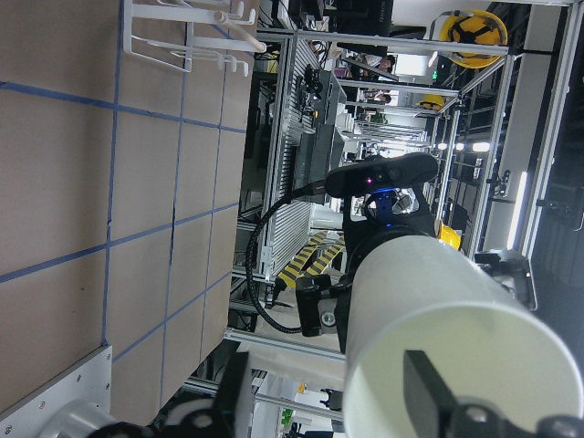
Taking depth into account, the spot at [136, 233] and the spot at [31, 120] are 330 millimetres apart.
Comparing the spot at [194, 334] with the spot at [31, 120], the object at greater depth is the spot at [194, 334].
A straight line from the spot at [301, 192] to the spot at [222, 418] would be 277 millimetres long.
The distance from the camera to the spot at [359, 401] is 172 millimetres.
